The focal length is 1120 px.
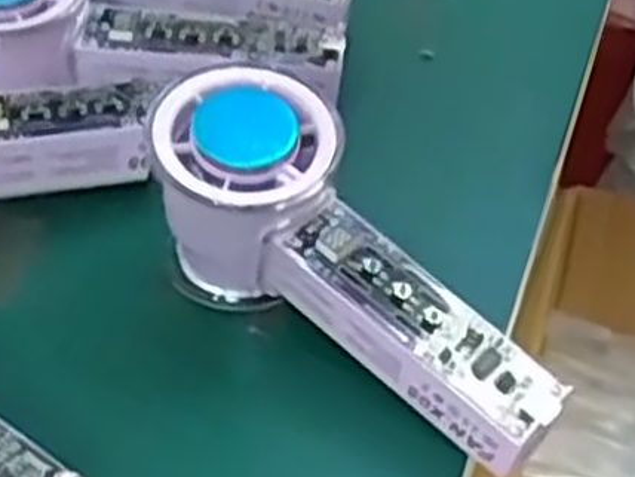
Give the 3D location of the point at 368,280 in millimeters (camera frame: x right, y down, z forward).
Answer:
(15, 12, 327)

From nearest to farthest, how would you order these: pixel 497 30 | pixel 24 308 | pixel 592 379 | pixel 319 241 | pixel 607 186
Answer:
pixel 319 241
pixel 24 308
pixel 497 30
pixel 607 186
pixel 592 379

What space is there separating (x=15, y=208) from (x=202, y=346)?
3.52 inches

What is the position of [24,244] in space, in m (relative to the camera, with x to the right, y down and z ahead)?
(-0.099, 0.002, 0.384)

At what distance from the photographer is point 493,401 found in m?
0.306

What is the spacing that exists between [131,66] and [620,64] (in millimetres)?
585

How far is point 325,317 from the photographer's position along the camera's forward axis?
1.107ft

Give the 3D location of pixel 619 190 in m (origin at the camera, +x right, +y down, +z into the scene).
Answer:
(0.251, -0.039, 0.918)

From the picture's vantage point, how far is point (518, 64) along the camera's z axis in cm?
79.0

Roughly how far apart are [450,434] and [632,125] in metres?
0.652

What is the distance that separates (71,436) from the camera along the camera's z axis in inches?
13.30

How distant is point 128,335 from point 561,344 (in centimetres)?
75.2

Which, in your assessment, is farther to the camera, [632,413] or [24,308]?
[632,413]

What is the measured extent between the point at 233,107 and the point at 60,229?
8.6 cm

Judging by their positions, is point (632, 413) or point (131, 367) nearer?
point (131, 367)

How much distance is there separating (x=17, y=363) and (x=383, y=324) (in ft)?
0.389

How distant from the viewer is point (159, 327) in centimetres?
36.0

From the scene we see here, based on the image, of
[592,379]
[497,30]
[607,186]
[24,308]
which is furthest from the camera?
[592,379]

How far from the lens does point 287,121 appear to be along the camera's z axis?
1.103ft

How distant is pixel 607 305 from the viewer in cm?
102.0

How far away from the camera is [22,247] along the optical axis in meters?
0.384

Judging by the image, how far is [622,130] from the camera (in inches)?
36.55

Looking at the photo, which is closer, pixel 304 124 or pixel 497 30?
pixel 304 124
